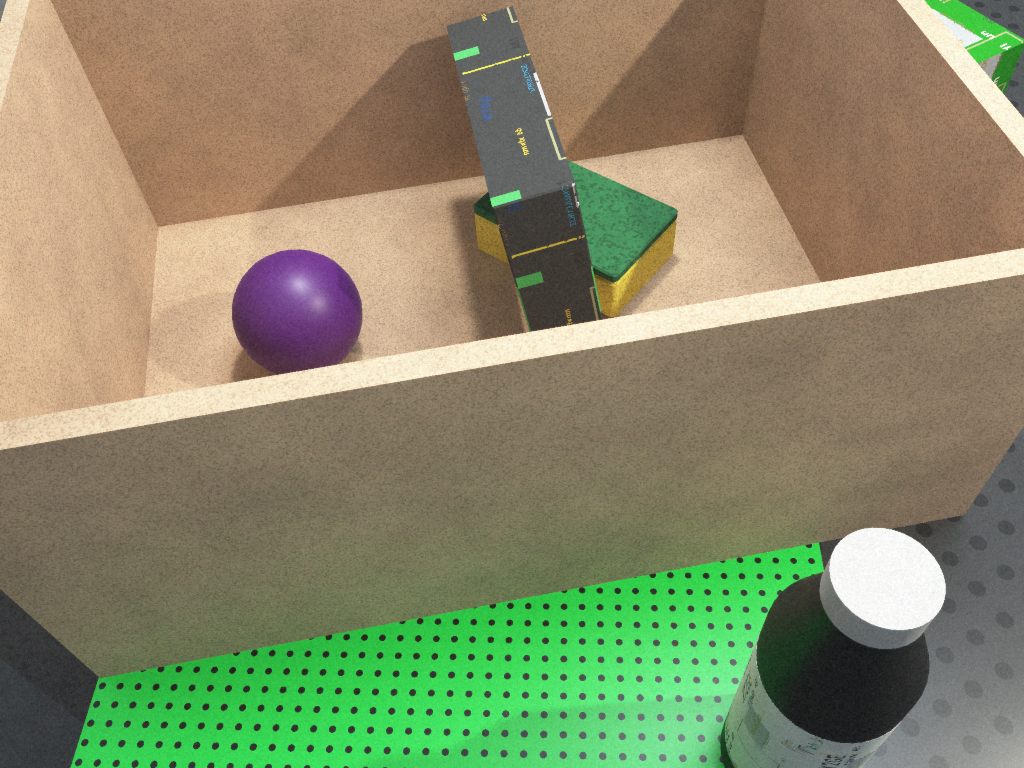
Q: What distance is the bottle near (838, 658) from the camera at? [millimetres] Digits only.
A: 265
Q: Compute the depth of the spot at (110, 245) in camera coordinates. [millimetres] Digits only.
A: 490
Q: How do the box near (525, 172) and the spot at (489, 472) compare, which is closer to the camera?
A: spot at (489, 472)
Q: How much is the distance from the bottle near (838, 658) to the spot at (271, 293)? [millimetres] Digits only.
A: 310
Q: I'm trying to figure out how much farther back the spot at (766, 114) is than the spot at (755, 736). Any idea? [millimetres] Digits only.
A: 240
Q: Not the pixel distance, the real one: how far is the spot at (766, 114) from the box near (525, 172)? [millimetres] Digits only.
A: 227
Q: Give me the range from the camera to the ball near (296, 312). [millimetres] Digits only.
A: 456
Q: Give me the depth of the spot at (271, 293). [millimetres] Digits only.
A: 457
